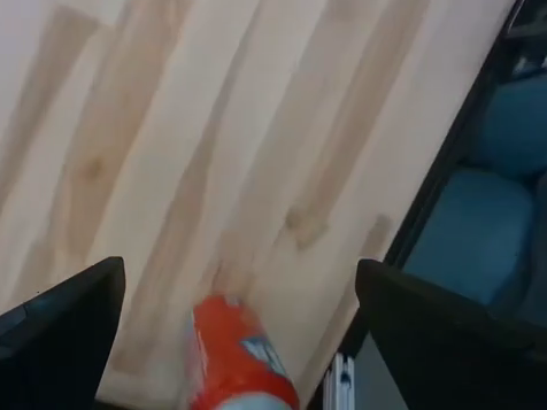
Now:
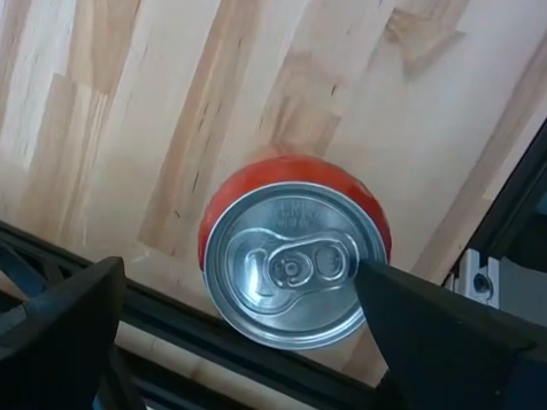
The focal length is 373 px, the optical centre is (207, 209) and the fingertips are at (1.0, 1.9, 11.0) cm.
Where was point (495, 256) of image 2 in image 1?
[353, 355]
